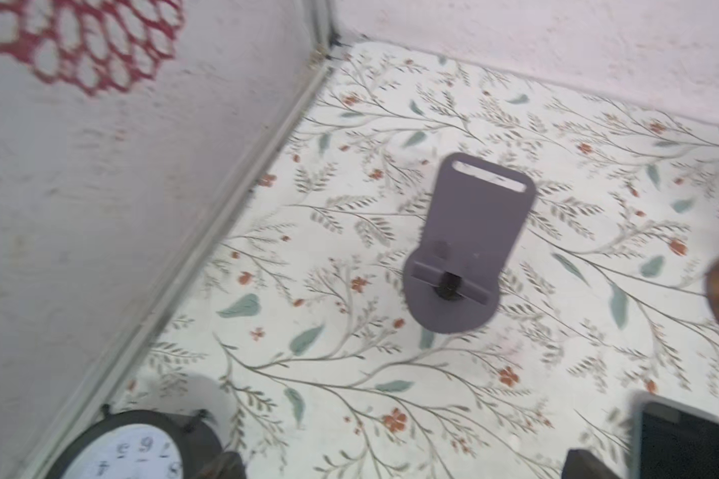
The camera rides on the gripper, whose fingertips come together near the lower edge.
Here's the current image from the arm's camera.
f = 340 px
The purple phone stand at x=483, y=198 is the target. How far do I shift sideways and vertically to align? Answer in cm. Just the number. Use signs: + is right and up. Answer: 4.6, 3.7
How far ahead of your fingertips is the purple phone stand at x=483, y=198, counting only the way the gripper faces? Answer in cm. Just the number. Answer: 13.5
